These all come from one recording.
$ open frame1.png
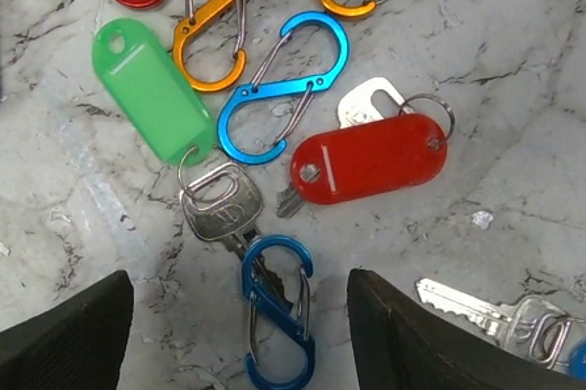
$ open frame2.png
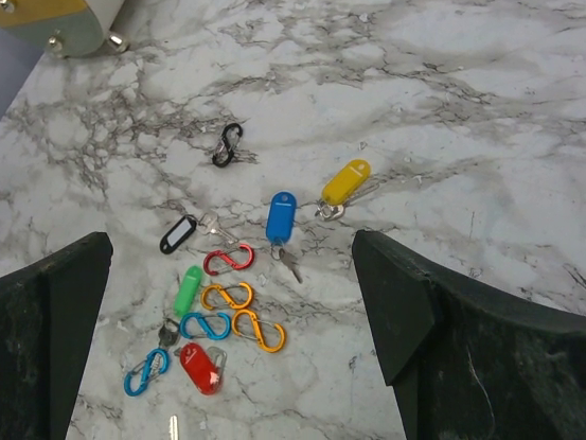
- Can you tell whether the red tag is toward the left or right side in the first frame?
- Right
